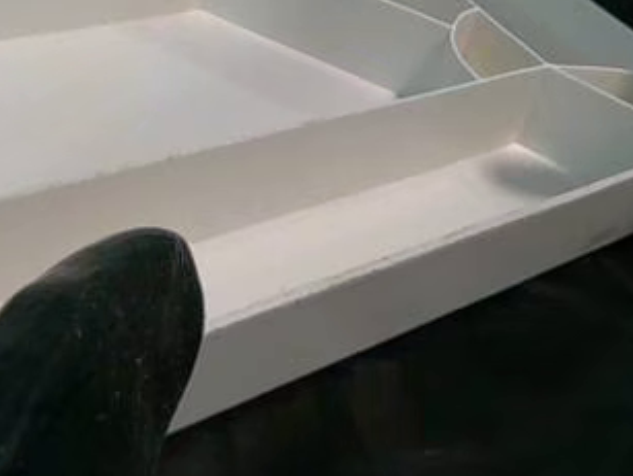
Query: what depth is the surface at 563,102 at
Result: 24.4 cm from the camera.
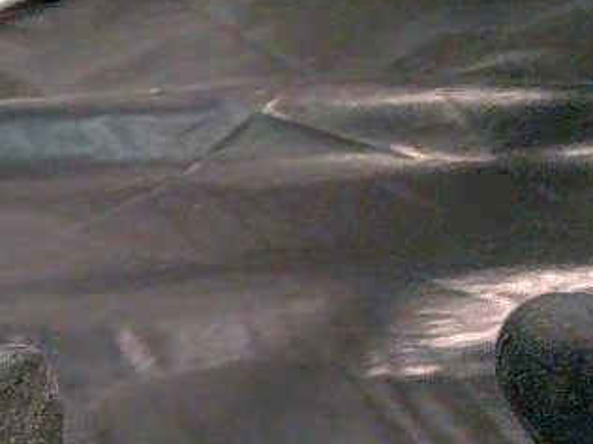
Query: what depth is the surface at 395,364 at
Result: 22.4 cm from the camera.
